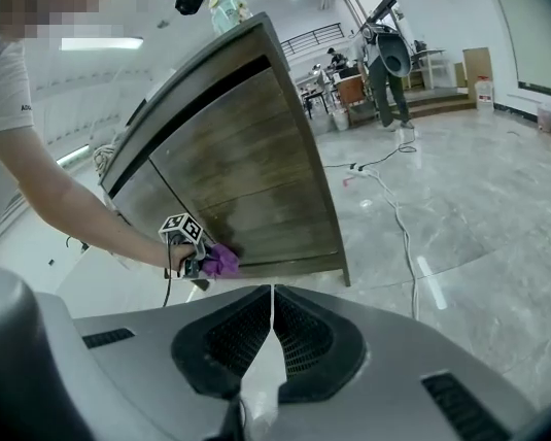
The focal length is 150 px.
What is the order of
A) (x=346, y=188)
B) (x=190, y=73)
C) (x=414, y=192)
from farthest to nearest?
(x=346, y=188) > (x=414, y=192) > (x=190, y=73)

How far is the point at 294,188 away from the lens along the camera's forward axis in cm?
31.5

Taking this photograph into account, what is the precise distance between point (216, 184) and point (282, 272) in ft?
1.16

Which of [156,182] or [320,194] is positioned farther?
[156,182]

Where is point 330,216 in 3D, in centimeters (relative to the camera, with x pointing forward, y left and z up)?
(34.4, -12.4, 0.7)

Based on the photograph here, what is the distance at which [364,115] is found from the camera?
198.9cm

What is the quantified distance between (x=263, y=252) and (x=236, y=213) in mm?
158

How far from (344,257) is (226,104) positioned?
46.5 centimetres

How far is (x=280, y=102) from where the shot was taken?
21.5 centimetres

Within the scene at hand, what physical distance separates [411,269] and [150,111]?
34.98 inches

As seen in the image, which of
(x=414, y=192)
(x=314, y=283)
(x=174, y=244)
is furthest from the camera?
(x=414, y=192)

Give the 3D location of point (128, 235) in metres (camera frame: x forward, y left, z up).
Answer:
(0.259, 0.314, -0.037)

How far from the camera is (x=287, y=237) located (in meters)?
0.41

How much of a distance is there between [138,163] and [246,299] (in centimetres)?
48.4

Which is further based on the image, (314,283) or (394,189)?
(394,189)

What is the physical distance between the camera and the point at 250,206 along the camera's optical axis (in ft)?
1.20

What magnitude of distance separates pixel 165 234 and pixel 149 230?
0.955ft

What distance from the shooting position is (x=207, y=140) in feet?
0.90

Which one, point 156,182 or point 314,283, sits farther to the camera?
point 314,283

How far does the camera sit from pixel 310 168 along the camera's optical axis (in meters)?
0.28

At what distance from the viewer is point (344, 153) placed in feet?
4.79

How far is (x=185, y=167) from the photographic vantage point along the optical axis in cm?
32.3

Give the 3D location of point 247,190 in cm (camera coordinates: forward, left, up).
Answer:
(33.7, 6.2, 6.7)
